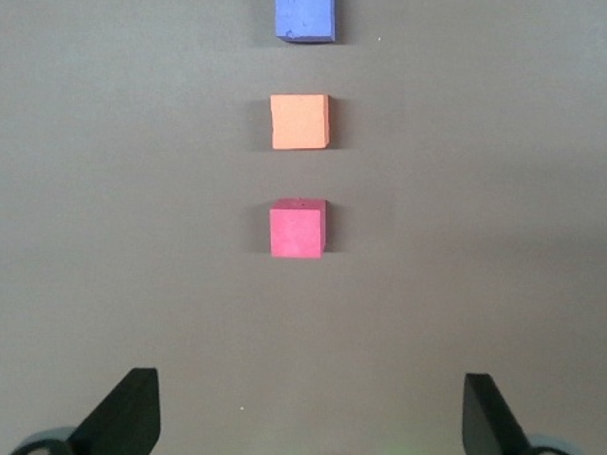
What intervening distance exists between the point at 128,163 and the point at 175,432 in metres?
0.39

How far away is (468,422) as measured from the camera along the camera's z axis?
0.470ft

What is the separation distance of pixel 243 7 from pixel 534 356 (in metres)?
0.58

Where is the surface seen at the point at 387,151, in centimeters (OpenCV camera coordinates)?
(10.4, -9.4, 63.1)

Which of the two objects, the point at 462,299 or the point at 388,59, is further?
the point at 462,299

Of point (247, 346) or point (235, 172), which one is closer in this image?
point (235, 172)

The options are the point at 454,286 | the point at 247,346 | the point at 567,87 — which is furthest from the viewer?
the point at 247,346

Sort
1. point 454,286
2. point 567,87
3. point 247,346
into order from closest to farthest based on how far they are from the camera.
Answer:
point 567,87 → point 454,286 → point 247,346

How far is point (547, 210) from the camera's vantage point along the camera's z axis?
621mm

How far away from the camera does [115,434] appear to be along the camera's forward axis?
12.9 cm

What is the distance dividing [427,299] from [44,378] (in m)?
0.55

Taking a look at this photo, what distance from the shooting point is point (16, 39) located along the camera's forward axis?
0.66 metres

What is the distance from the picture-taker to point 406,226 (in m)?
0.65

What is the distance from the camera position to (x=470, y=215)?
63.6 centimetres

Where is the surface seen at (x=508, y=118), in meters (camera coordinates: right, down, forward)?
(0.248, -0.132, 0.601)

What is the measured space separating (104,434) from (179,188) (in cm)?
57.5

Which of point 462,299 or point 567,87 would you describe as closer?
point 567,87

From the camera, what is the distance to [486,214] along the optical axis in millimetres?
632

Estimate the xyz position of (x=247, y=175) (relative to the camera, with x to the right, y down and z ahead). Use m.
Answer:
(-0.070, -0.066, 0.662)

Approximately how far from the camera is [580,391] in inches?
26.52

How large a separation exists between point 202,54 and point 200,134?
9.7 centimetres

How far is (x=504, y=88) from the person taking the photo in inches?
23.35

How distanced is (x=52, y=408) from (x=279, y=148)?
52.5 centimetres
